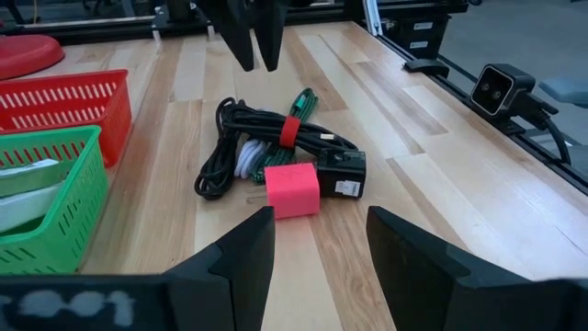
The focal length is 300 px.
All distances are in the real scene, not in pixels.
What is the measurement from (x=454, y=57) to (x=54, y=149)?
101.76 inches

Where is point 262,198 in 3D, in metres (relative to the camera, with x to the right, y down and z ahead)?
(-0.029, 0.025, 0.254)

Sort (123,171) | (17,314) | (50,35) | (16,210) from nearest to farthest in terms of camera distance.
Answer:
(17,314), (16,210), (123,171), (50,35)

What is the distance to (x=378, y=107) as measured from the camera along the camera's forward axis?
36.6 centimetres

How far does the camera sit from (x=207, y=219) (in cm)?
23.7

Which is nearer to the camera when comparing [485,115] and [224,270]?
[224,270]

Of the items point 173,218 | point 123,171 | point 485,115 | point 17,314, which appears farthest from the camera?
point 485,115

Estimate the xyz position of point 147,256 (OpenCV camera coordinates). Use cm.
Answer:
(-10.6, 6.3, 21.1)

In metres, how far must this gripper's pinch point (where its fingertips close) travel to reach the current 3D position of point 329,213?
0.13

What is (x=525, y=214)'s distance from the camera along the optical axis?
0.24 meters

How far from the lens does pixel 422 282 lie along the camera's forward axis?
0.07 metres

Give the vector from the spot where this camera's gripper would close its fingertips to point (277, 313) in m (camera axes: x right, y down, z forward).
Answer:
(-0.022, 0.069, 0.071)

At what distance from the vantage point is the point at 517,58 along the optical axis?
2209 mm

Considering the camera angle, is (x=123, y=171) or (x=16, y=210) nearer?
(x=16, y=210)

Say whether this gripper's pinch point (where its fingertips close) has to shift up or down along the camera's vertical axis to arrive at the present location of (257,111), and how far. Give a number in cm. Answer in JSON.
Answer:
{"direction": "up", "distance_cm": 7.4}

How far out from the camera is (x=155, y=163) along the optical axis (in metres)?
0.29

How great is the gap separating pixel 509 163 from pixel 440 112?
0.327 ft

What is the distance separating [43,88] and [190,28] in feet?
1.12

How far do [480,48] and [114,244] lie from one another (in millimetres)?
2901

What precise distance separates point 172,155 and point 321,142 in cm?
15.1

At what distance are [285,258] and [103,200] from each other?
0.16 metres

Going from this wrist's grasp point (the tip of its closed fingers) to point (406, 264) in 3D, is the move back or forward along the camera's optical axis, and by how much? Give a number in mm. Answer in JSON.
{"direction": "back", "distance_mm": 33}

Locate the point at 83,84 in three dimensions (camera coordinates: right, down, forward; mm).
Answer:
(-231, -92, 320)

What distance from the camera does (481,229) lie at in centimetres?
22.6

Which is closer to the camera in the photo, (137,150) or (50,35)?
(137,150)

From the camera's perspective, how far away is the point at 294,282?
0.20 m

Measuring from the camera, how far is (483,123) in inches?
13.11
